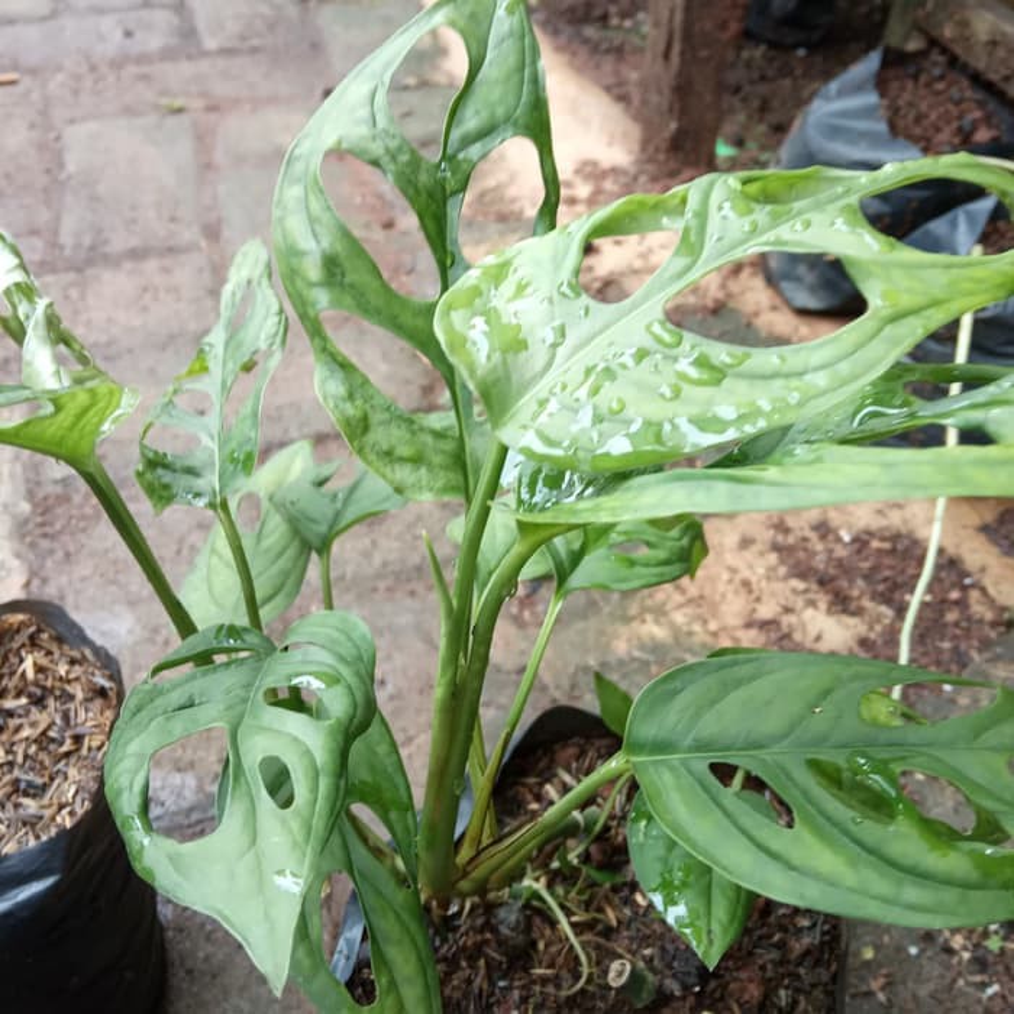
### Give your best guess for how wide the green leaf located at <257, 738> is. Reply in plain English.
Side to side, the width of the green leaf located at <257, 738> is about 7.1 cm.

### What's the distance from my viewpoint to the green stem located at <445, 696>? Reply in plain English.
The depth of the green stem located at <445, 696> is 43.0 cm.

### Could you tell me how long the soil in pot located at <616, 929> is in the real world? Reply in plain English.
Along its longest axis, the soil in pot located at <616, 929> measures 13.5 cm.

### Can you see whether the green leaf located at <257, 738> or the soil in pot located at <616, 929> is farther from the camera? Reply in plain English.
Measured from the camera, the farther of the green leaf located at <257, 738> and the soil in pot located at <616, 929> is the soil in pot.

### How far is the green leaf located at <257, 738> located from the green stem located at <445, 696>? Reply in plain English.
The distance from the green leaf located at <257, 738> to the green stem located at <445, 696> is 5.8 cm.

